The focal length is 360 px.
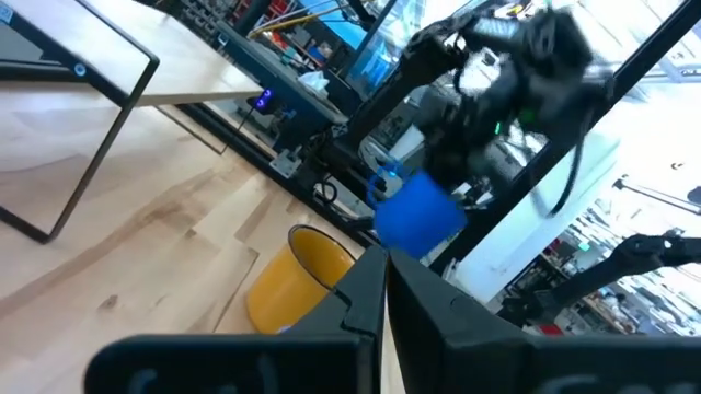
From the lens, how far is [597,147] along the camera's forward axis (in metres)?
3.689

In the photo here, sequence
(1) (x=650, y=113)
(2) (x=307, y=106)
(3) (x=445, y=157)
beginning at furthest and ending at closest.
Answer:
(1) (x=650, y=113)
(2) (x=307, y=106)
(3) (x=445, y=157)

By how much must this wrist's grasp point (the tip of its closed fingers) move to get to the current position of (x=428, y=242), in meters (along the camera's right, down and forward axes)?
(0.080, 0.030, 0.314)

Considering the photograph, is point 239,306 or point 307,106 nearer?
point 239,306

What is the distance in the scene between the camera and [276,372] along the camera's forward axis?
36mm

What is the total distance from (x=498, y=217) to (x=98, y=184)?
2.344 ft

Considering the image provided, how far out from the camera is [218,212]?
1.705 feet

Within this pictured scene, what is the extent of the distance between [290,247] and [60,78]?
1.540 ft

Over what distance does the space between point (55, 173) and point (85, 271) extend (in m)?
0.154

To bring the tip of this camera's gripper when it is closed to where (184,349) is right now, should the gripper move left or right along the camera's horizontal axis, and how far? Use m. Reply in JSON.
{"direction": "left", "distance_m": 0.027}

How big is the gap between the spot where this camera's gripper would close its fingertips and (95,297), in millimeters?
280

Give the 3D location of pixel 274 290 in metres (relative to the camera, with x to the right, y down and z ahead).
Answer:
(-0.082, 0.093, 0.371)

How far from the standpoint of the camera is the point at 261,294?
381 mm

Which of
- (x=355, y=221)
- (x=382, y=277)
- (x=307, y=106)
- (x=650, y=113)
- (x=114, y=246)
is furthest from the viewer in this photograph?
(x=650, y=113)

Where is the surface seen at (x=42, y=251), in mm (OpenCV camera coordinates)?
(-248, 39, 279)

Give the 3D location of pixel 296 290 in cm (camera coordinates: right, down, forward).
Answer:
(-5.7, 9.0, 35.8)

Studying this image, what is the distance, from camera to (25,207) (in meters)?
0.312

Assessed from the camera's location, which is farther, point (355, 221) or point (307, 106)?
point (307, 106)

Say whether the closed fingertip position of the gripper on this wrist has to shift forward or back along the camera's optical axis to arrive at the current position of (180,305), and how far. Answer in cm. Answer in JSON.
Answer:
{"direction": "forward", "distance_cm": 21.5}

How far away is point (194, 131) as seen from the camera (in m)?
0.715

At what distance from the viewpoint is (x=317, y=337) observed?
0.035 m

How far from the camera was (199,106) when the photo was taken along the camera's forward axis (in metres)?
0.799

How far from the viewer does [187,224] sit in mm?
436

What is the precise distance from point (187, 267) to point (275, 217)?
0.278 metres

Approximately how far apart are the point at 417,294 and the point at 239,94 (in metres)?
0.548

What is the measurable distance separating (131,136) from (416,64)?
1.552ft

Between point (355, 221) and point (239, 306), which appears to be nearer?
point (239, 306)
